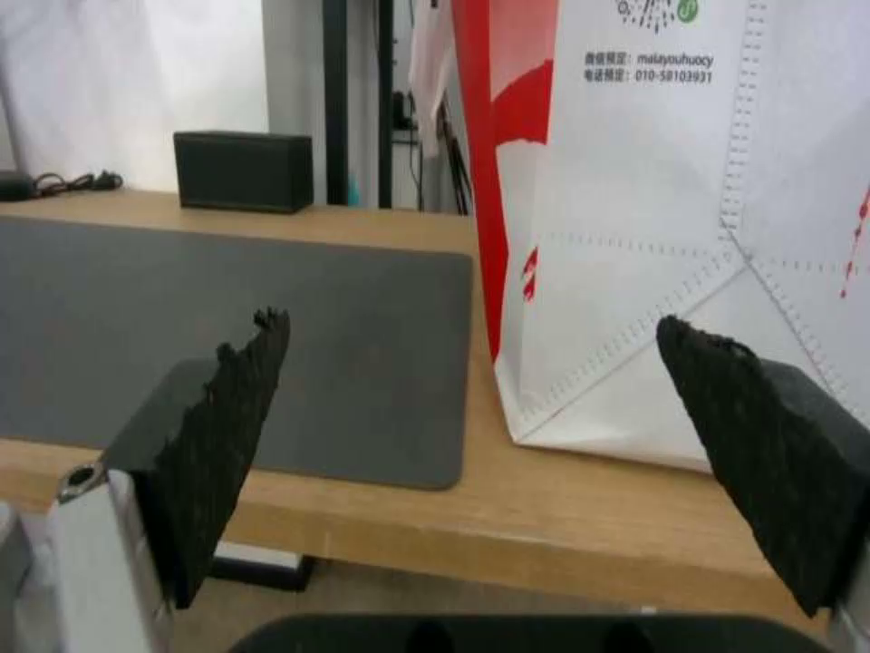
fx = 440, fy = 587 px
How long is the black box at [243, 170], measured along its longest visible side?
That's around 223 millimetres.

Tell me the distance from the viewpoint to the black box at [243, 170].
The depth is 742 millimetres.

